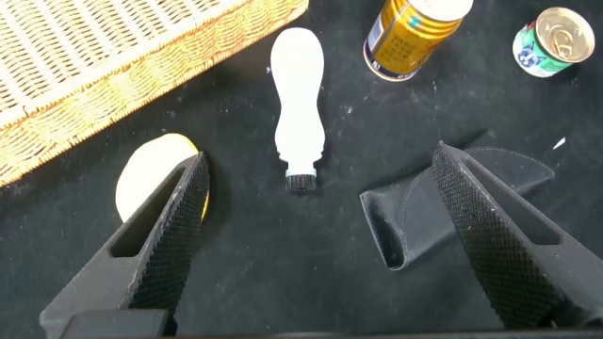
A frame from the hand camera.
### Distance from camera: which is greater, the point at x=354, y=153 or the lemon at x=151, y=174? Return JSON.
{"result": "point at x=354, y=153"}

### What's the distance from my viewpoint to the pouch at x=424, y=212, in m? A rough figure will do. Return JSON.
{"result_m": 0.26}

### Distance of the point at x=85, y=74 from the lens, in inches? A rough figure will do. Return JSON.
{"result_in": 8}

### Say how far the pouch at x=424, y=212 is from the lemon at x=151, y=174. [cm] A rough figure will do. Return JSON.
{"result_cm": 22}

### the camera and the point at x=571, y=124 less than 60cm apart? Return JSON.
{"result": true}

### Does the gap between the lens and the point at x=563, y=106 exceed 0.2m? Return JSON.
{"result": true}

